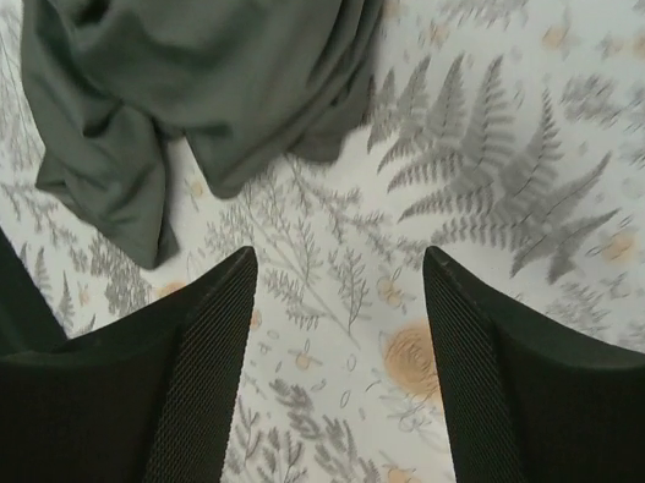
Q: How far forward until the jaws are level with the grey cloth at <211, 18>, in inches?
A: About 5.2 inches
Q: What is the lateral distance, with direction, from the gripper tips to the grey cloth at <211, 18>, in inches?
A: 2.5 inches to the left
